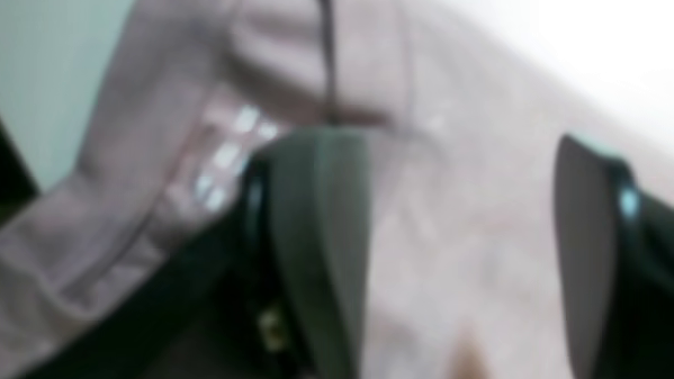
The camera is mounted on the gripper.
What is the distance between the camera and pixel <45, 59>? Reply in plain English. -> From the lens, pixel <45, 59> is about 25.2 centimeters away.
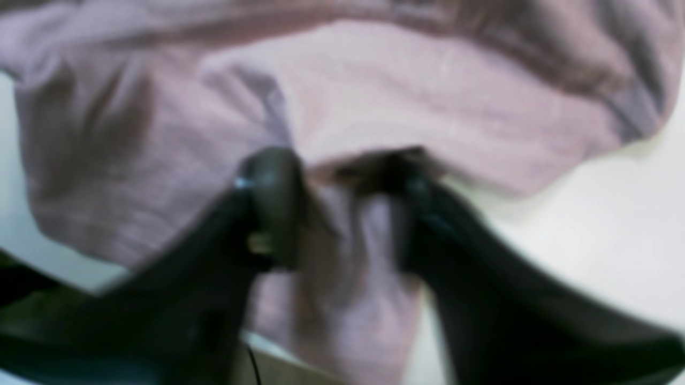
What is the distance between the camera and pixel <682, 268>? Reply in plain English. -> From the lens, pixel <682, 268> is about 11.2 centimeters away.
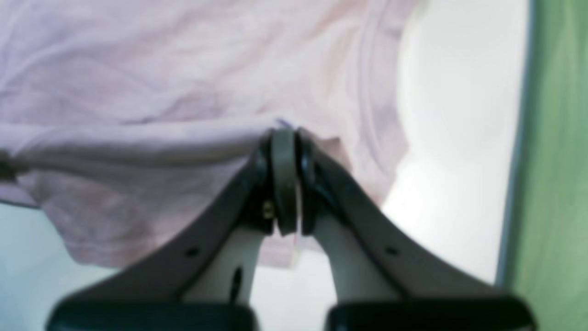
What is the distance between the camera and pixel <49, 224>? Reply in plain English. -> From the lens, pixel <49, 224> is about 18.2 centimeters away.
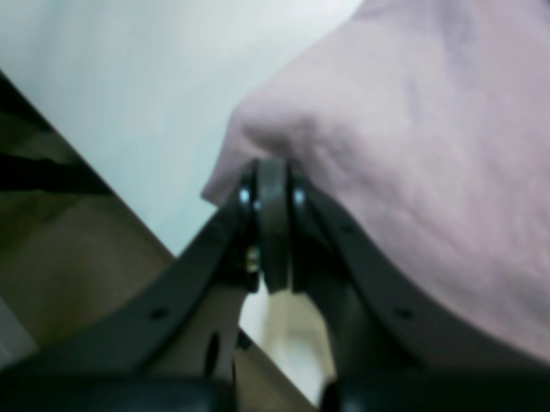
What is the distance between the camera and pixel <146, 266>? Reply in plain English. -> From the lens, pixel <146, 266> is about 101.3 centimeters away.
